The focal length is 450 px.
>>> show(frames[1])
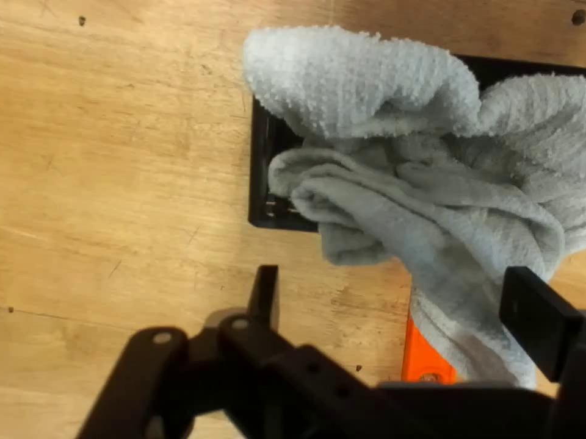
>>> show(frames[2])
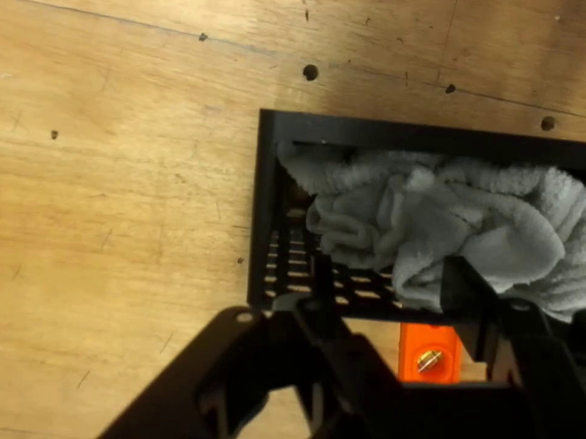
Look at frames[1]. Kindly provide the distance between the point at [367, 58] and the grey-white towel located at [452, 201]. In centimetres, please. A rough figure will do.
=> 7 centimeters
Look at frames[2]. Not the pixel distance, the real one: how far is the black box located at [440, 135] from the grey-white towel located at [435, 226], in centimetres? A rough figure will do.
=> 5 centimeters
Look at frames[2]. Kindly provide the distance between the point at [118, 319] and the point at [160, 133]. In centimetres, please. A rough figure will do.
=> 14 centimeters
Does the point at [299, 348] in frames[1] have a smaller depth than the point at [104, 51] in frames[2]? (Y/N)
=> Y
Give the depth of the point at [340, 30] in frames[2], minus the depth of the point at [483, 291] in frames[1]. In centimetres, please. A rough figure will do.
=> 11 centimeters
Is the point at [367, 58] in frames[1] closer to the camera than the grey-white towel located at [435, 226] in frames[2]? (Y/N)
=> Y
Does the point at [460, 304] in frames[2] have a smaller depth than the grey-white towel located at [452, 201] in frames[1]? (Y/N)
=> Y
